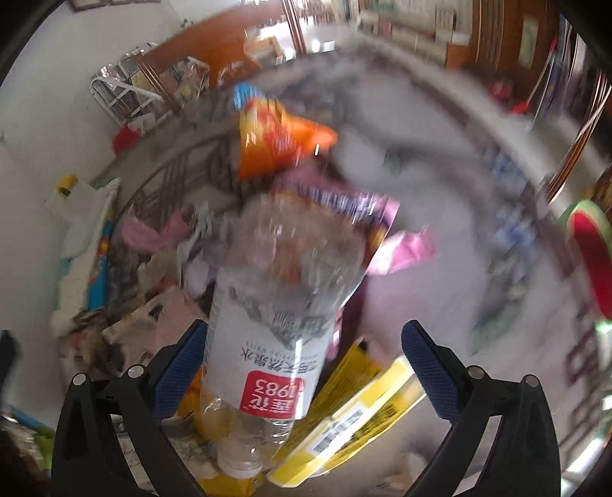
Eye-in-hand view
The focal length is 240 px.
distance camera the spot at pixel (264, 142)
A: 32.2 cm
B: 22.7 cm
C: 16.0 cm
B
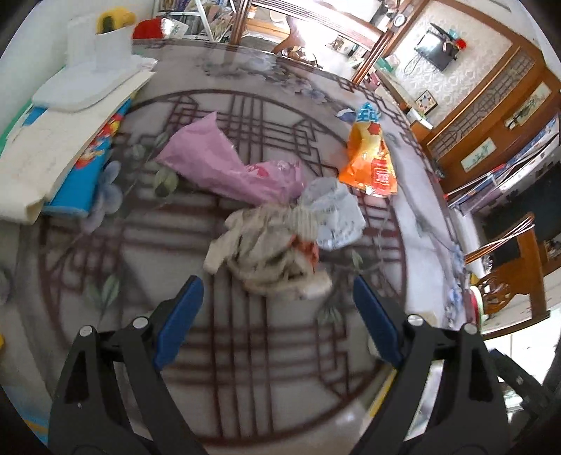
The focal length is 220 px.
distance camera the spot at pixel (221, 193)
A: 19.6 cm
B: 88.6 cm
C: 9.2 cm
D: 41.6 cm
A
